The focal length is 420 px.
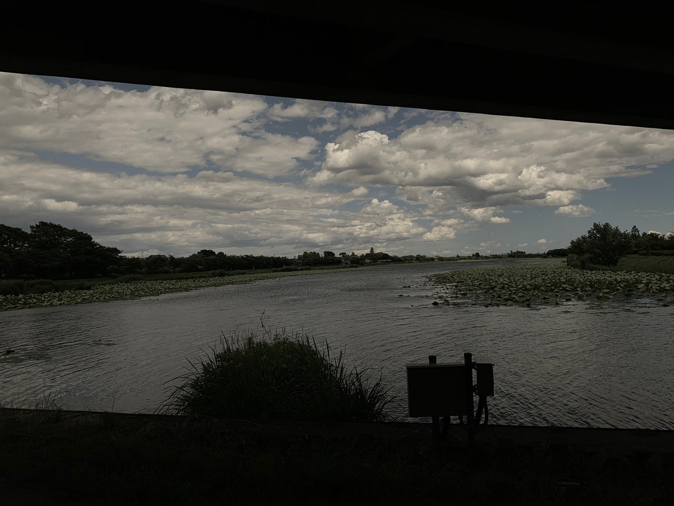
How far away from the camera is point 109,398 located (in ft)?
30.4

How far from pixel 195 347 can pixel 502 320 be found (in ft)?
41.1

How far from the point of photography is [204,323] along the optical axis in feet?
68.0

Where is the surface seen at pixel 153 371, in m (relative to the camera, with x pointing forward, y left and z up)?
(11.40, 4.97, -3.21)

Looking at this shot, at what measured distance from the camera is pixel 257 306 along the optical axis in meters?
28.8

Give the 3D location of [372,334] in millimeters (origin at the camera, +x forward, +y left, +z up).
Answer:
(15899, -1324, -3085)

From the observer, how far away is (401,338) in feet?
48.9

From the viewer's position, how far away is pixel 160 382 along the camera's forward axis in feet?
33.8

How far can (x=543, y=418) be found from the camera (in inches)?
289

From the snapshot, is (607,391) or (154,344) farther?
(154,344)

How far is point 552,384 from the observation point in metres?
9.15

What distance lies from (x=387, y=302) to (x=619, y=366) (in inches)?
704

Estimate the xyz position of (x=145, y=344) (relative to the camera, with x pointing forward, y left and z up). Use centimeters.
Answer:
(1567, 713, -339)

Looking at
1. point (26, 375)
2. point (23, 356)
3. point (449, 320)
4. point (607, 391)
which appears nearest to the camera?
point (607, 391)

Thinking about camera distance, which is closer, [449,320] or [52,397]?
[52,397]

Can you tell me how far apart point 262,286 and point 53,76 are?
5022cm

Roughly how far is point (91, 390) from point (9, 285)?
134ft

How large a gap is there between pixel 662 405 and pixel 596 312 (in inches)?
484

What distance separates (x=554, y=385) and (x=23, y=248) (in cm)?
6959

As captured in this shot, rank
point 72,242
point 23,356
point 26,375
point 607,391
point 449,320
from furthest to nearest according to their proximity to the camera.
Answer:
1. point 72,242
2. point 449,320
3. point 23,356
4. point 26,375
5. point 607,391

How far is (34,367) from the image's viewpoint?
1238 cm

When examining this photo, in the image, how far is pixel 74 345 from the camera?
52.3ft
